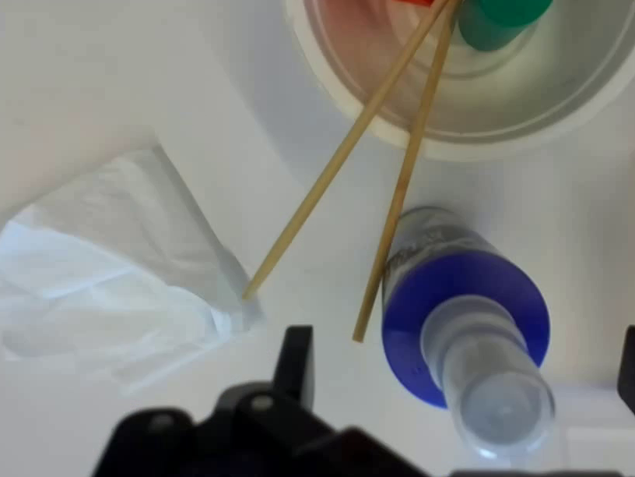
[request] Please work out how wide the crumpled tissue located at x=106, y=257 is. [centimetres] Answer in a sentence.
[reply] The crumpled tissue located at x=106, y=257 is roughly 13.2 cm across.
